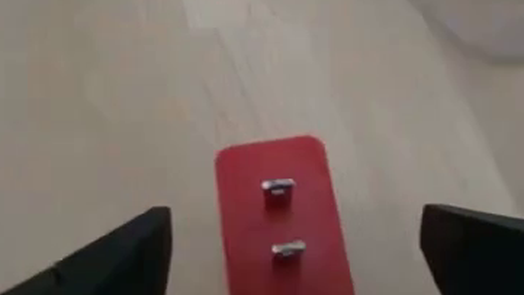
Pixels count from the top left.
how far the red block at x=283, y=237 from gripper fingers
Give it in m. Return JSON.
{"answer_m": 0.006}
